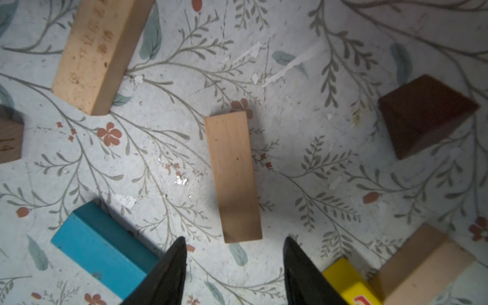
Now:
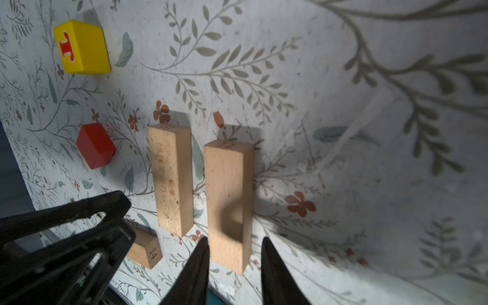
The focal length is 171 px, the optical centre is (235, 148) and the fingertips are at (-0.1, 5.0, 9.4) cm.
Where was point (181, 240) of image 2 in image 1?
[75, 134]
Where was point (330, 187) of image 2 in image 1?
[268, 101]
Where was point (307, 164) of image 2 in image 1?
[259, 77]
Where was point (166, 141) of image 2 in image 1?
out of view
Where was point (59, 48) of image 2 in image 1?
out of view
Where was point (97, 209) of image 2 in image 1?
out of view
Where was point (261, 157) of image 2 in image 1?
[224, 58]
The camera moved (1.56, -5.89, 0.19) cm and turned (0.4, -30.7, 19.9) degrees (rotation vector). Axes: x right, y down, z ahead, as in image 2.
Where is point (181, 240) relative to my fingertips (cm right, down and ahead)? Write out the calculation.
In image 1: (75, 134)
Lens distortion: small, but non-square pixels can throw off triangulation
Depth by eye: about 15.1 cm
Right of the camera: about -4.7 cm
Down from the camera: about 7.6 cm
Offset = (right, down, depth) - fingertips = (-4.7, 7.6, 15.1) - (-0.1, 5.0, 9.4) = (-4.6, 2.6, 5.7) cm
Would closing now pinch that exact spot? no
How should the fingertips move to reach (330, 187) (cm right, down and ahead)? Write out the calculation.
In image 1: (268, 101)
Lens distortion: small
Corrected for the turn = (268, 101) rotated by (-0.4, 30.7, -19.9) degrees = (358, 60)
Shift in y = 60 - 187 = -127 px
Pixels from centre = 60 - 148 = -88 px
Depth = (focal length * move down - pixels from centre * move ahead) / shift = (171 * (-5.89) - (-88) * 0.19) / (-127) = (-1007.19 - (-16.72)) / (-127) = -990.47 / (-127) = 7.8 cm
Right of the camera = (x - centre x) * depth / focal length = (330 - 235) * 7.8 / 171 = 4.3 cm
Down from the camera = (y - centre y) * depth / focal length = (187 - 148) * 7.8 / 171 = 1.8 cm
Offset = (right, down, depth) - fingertips = (4.3, 1.8, 7.8) - (-0.1, 5.0, 9.4) = (4.4, -3.2, -1.6) cm
Would closing now pinch that exact spot? no
